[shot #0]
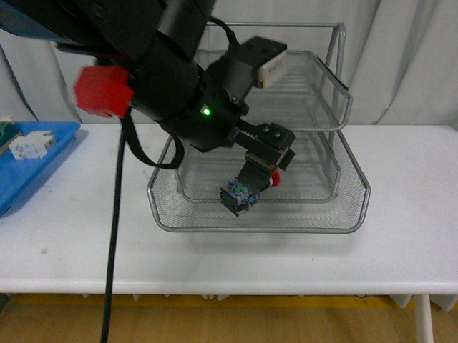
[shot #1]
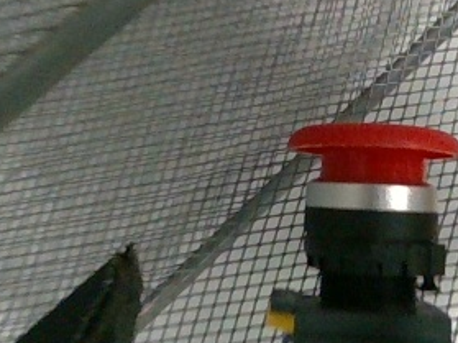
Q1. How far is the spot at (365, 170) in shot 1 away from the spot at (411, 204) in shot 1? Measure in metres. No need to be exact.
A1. 0.01

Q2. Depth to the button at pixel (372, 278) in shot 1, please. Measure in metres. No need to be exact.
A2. 0.13

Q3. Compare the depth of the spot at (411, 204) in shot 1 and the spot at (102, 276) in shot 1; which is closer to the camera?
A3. spot at (102, 276) in shot 1

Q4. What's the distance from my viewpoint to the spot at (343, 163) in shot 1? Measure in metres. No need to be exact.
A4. 0.13

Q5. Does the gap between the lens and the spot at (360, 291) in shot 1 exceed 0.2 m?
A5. No

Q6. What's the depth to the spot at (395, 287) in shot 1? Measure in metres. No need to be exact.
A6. 0.12

